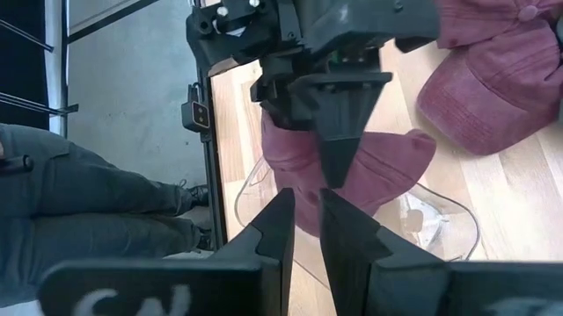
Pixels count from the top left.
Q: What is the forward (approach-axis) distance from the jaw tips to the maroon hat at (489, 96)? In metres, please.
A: About 0.26m along the axis.
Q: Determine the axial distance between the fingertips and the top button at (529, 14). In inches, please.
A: Something like 11in.
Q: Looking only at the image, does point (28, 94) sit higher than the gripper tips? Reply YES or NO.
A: YES.
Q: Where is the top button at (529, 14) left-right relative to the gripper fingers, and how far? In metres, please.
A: Something like 0.28m to the right.
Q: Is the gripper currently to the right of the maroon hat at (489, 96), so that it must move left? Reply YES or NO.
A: NO
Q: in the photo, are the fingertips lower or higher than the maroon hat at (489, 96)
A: In the photo, the fingertips appear lower than the maroon hat at (489, 96).
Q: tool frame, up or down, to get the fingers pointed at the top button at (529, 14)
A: It's up in the gripper's frame.
